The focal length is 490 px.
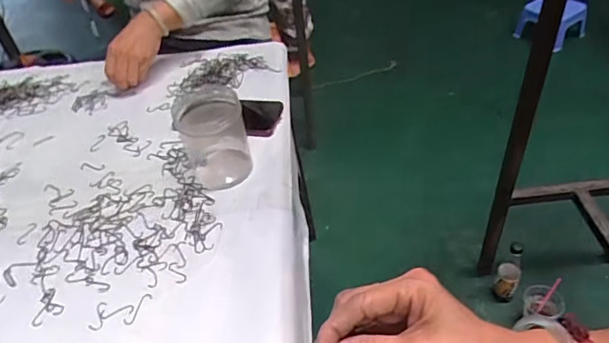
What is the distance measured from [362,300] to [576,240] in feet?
4.499

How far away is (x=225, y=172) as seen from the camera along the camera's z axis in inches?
27.29

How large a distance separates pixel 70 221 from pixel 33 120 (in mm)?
278

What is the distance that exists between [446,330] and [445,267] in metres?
1.257

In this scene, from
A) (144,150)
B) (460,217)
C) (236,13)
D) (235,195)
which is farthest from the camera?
(460,217)

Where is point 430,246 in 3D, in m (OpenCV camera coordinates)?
(0.432, 0.257, 1.670)

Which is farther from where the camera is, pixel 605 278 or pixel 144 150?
pixel 605 278

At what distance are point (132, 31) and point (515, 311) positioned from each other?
121.8 cm

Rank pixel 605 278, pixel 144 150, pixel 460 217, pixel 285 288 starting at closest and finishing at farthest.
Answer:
1. pixel 285 288
2. pixel 144 150
3. pixel 605 278
4. pixel 460 217

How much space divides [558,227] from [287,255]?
1.082 m

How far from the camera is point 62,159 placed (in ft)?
2.473

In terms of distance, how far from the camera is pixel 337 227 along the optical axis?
5.567ft

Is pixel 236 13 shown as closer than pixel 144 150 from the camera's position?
No

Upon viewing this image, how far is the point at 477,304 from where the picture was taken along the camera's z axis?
1426 millimetres

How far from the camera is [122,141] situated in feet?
2.551

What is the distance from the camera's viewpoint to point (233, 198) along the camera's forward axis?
0.656 metres

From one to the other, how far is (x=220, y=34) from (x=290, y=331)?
0.742m

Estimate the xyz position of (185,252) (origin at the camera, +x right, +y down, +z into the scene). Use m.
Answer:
(-0.147, 0.100, 0.600)

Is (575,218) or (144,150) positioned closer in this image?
(144,150)

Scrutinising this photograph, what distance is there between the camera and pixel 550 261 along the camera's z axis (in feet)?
4.867

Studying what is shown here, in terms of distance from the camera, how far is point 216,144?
0.708 metres

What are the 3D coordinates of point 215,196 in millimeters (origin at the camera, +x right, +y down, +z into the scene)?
(-122, 34, 665)

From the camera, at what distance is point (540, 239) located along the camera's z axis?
1.403 m
